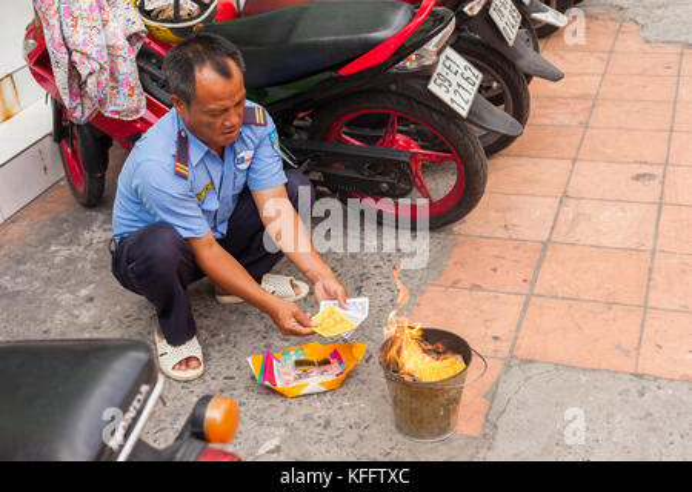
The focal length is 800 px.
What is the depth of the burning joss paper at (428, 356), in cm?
255.1
